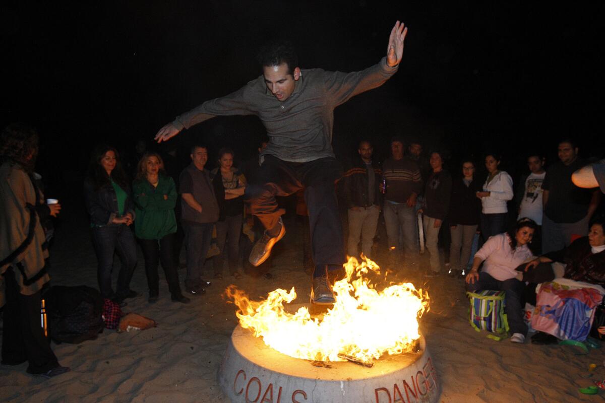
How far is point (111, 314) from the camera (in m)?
5.031
